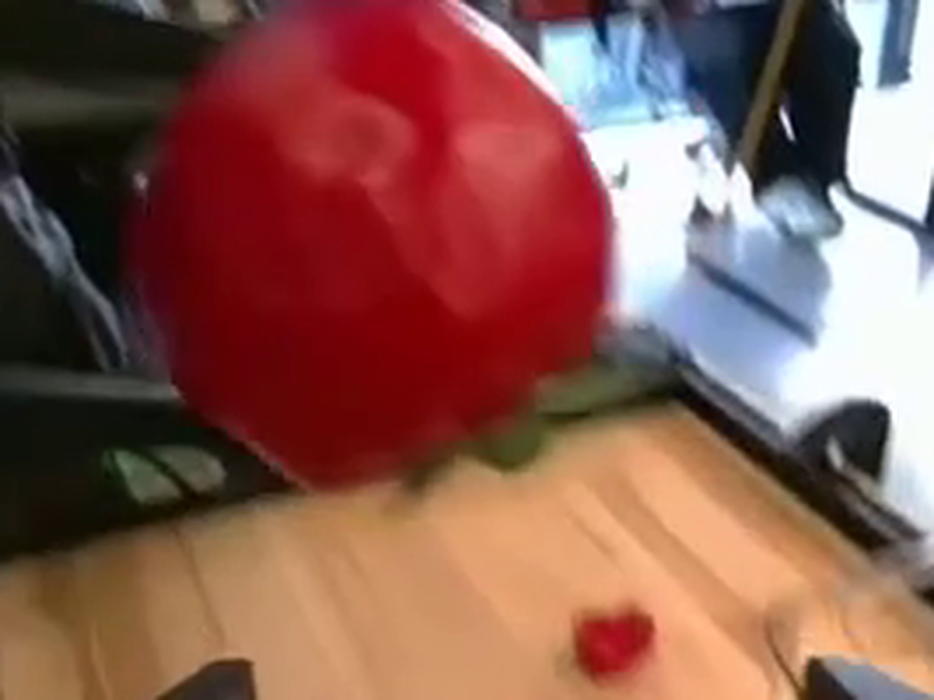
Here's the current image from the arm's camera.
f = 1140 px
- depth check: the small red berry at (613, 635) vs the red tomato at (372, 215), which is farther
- The small red berry.
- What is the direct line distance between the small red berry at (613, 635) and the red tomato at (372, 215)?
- The distance is about 37.9 cm.
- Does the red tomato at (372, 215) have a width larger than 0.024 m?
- yes
